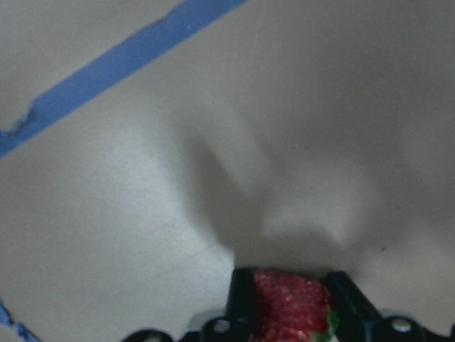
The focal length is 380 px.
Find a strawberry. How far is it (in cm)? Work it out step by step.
Location: (296, 320)
Endpoints: (256, 310), (335, 313)
Size in pixels = √((335 − 256)² + (313 − 310)²) = 79 px
Actual size ≈ 2.8 cm
Depth = focal length × actual size ÷ size in pixels = 380 × 2.8 ÷ 79 = 13.5 cm
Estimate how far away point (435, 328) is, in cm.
16.1
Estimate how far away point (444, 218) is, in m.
0.144
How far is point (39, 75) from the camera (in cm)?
12.7
